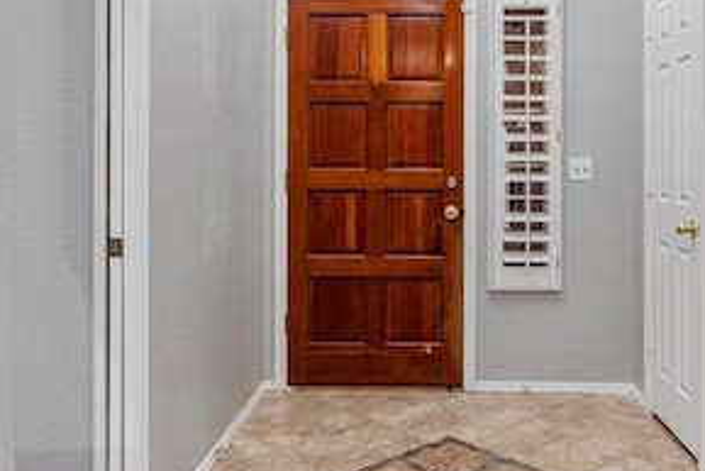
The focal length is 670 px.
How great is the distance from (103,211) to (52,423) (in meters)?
0.63

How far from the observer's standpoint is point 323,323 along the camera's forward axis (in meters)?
3.68

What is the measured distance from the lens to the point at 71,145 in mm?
2056

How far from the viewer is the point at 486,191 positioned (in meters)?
3.50

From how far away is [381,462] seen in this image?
278cm

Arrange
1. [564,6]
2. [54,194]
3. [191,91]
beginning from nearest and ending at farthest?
[54,194] < [191,91] < [564,6]

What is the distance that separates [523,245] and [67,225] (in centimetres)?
225

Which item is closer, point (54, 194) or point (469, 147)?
point (54, 194)

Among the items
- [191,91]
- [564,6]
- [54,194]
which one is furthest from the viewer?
[564,6]

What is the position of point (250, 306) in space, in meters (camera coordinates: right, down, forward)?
(-0.47, 0.32, 3.39)

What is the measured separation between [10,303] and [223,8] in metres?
2.09

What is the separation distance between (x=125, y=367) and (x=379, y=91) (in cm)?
196

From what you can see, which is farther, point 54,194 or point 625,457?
point 625,457

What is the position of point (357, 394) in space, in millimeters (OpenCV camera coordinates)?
(50, 801, 3605)

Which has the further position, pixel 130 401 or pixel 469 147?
pixel 469 147

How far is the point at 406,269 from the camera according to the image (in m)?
3.58

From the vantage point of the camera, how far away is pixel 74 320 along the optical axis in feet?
6.89

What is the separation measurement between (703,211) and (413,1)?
183cm

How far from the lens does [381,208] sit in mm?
3564

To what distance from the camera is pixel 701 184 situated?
2.43m

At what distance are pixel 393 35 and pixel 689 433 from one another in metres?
2.32

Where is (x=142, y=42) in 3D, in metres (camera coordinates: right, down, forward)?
(-0.61, -0.58, 2.03)

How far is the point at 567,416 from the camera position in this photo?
3186 millimetres
